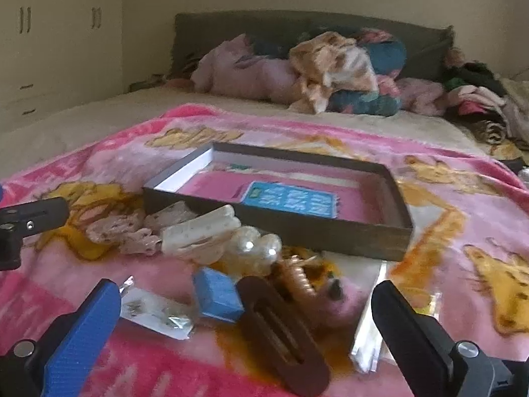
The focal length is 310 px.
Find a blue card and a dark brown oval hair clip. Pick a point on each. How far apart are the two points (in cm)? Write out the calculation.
Blue card: at (290, 200), depth ≈ 40.5 cm
Dark brown oval hair clip: at (285, 340), depth ≈ 19.3 cm
Offset in the image plane ≈ 9.8 cm
Depth offset = 40.5 − 19.3 = 21.2 cm
Distance = √(offset in the image plane² + depth offset²) = √(9.8² + 21.2²) = 23.4 cm
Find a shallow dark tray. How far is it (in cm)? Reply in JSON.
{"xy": [350, 237], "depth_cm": 29.1}
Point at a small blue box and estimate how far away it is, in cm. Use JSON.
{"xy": [219, 297], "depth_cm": 21.1}
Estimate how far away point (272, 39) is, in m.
2.008
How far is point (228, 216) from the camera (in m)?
0.281
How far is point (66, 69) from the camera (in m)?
2.154
